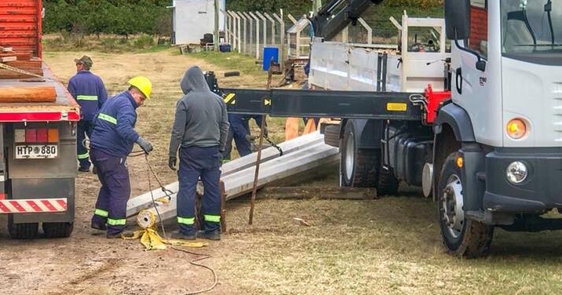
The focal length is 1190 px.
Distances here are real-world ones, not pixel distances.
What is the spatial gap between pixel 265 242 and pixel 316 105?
5.06 ft

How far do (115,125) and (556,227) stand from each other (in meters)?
4.42

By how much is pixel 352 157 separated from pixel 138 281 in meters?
5.48

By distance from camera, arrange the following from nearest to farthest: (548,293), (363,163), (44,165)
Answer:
(548,293)
(44,165)
(363,163)

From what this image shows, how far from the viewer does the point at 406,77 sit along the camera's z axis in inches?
508

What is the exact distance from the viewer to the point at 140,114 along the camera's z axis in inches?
1033

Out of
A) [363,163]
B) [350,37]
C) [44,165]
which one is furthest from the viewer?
[350,37]

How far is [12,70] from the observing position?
13.6 meters

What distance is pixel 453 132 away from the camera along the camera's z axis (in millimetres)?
11359

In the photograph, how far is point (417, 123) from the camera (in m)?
13.1

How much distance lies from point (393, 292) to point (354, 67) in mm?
6027

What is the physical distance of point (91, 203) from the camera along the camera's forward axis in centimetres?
1462

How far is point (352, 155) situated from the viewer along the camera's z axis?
49.4ft

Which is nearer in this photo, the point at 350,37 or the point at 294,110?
the point at 294,110

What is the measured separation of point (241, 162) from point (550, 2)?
5.94 m

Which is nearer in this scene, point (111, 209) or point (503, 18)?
point (503, 18)

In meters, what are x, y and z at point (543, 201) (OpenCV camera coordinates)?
(2.19, 0.45, 10.01)

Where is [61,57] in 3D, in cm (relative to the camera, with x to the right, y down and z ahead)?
(-944, -387, 5119)

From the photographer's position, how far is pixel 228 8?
6928 centimetres

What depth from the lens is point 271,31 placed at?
47.2 metres

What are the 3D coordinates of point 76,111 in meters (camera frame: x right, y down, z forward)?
(-1.95, -0.35, 11.38)

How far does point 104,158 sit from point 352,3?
644 centimetres

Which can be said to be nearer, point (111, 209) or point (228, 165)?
point (111, 209)
